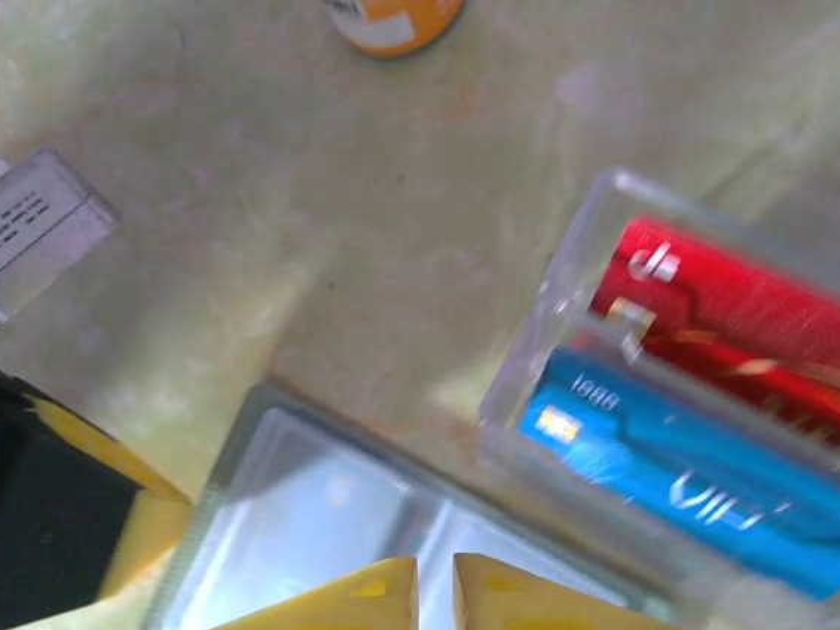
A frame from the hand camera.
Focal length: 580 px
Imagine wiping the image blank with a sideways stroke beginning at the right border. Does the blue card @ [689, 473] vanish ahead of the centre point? yes
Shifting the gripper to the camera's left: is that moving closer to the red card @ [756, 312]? no
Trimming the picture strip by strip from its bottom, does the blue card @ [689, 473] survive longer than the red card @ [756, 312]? no
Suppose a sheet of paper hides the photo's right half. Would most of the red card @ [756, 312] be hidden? yes
